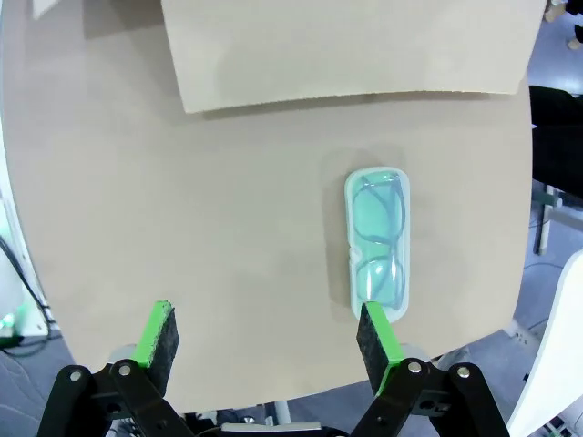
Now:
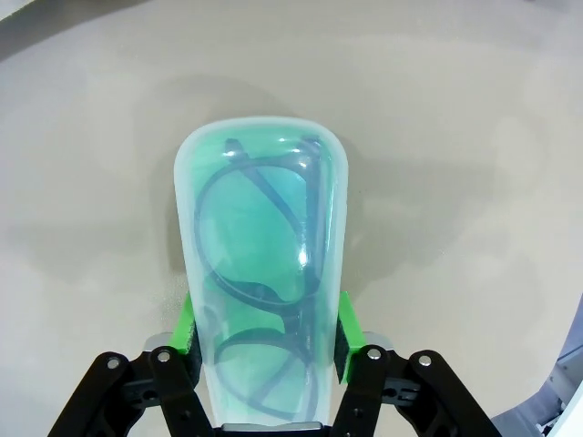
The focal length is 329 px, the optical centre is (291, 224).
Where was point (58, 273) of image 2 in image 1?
[262, 243]
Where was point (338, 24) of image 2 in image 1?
[407, 126]
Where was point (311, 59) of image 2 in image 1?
[396, 142]
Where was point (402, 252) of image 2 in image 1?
[428, 225]
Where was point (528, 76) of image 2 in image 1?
[485, 140]
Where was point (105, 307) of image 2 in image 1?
[288, 260]
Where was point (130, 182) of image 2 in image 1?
[317, 193]
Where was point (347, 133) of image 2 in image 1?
[408, 173]
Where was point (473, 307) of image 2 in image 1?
[462, 255]
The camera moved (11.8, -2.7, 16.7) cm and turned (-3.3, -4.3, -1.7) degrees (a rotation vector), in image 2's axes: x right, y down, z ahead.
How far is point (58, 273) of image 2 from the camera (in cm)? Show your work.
In image 1: (262, 243)
Lens distortion: too large to triangulate
Depth by eye: about 14.2 cm
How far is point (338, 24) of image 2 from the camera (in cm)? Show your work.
In image 1: (407, 126)
Lens distortion: too large to triangulate
Depth by eye: about 11.7 cm
